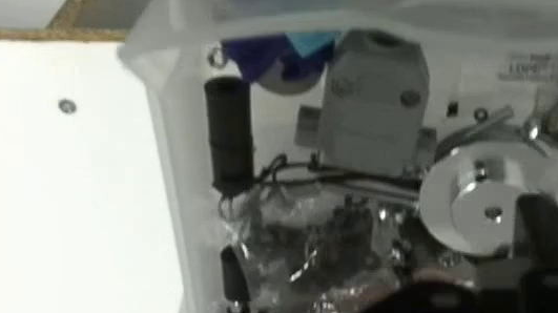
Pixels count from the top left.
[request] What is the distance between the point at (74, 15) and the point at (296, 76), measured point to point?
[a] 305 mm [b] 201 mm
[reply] b
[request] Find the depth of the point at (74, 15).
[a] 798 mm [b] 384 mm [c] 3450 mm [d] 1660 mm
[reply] b
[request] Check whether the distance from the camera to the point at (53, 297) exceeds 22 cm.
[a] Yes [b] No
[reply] a
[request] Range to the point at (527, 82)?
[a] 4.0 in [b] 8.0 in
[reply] b
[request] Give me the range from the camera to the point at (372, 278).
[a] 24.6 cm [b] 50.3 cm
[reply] a
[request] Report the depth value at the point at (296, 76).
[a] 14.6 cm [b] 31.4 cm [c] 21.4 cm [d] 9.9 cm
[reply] c
